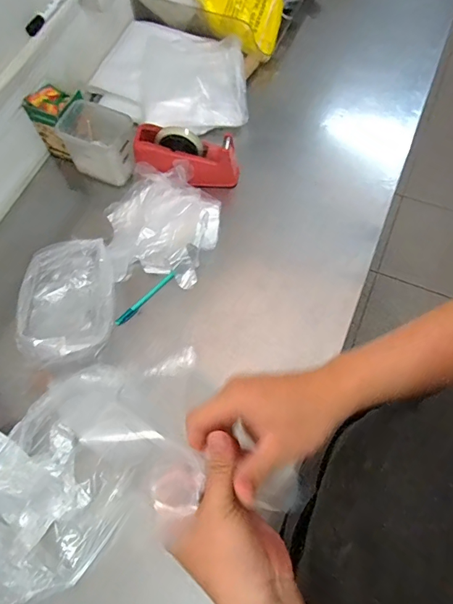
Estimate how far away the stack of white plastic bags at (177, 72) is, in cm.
93.1
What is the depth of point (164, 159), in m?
0.777
